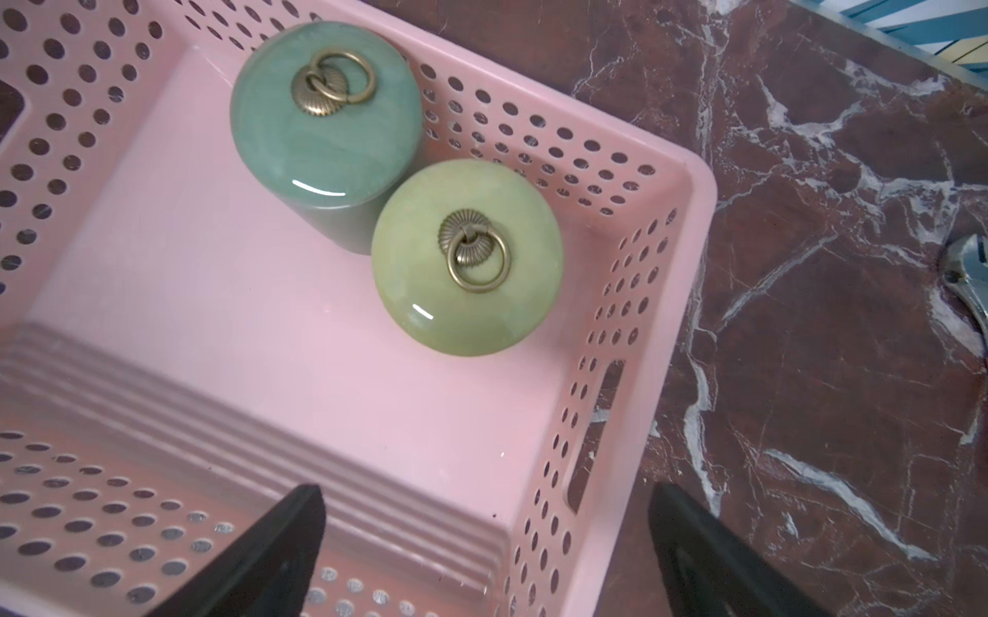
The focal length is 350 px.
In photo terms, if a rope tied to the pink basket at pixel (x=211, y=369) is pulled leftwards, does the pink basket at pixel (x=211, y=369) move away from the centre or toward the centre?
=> away from the centre
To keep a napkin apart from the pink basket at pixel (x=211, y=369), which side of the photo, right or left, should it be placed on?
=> right
